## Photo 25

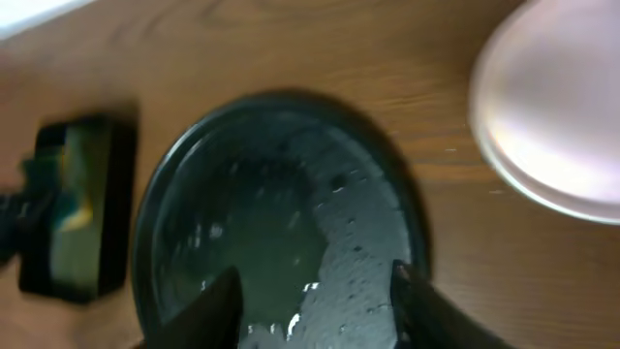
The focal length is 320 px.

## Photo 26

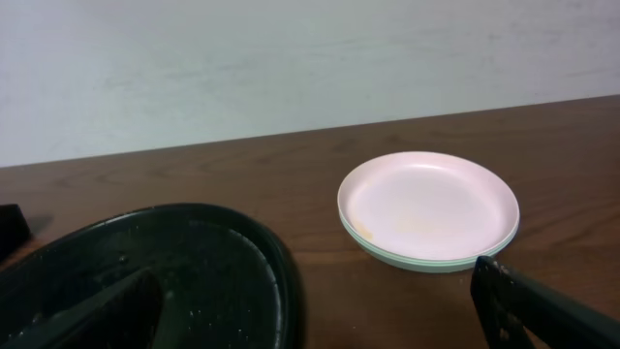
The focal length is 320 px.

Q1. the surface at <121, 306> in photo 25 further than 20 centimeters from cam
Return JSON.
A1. {"value": true}

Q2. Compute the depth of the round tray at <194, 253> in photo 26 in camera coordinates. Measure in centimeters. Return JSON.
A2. {"value_cm": 35.7}

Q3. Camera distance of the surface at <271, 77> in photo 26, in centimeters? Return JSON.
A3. {"value_cm": 56.3}

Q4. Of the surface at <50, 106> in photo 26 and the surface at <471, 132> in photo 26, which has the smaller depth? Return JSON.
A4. {"value": "surface at <471, 132> in photo 26"}

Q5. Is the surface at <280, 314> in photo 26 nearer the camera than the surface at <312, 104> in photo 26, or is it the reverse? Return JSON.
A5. {"value": "surface at <280, 314> in photo 26"}

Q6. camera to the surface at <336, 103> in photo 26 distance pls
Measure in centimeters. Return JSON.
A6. {"value_cm": 58.3}

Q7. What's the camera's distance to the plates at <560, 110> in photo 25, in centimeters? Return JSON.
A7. {"value_cm": 25.0}

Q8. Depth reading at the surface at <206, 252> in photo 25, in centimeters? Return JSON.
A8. {"value_cm": 38.0}

